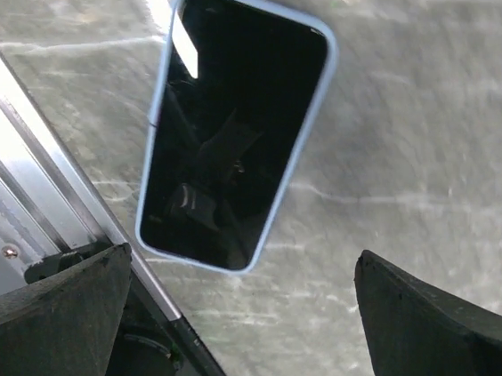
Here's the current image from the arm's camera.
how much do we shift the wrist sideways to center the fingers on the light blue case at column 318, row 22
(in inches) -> Around 1.2 inches to the right.
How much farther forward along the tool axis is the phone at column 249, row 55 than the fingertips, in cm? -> 8.3 centimetres.
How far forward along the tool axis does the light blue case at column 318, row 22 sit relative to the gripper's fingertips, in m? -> Around 0.086 metres forward.
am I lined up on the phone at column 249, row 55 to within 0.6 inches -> no
